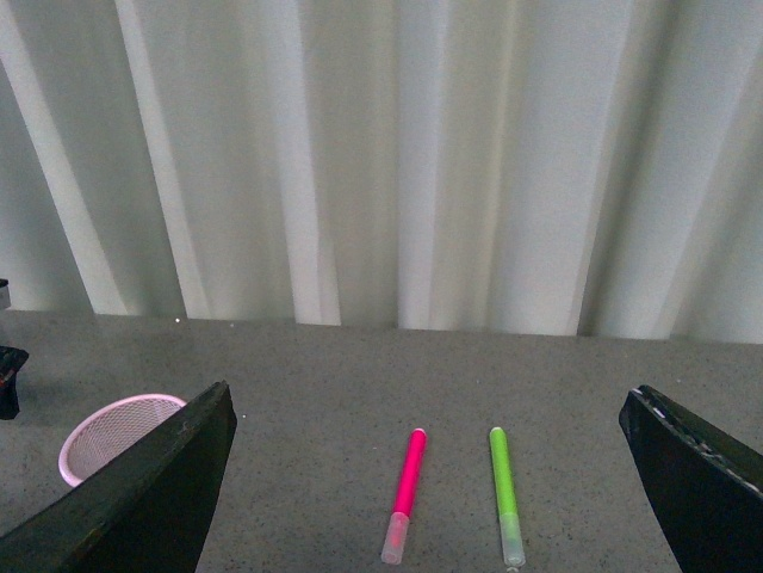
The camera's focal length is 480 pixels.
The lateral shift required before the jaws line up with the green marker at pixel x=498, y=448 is 4.0 inches to the right.
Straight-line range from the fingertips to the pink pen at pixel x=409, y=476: 13.7 inches.
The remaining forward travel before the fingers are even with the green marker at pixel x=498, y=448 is 9.3 inches.
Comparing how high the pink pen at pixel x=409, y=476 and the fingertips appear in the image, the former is lower.
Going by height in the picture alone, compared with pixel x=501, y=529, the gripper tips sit higher.
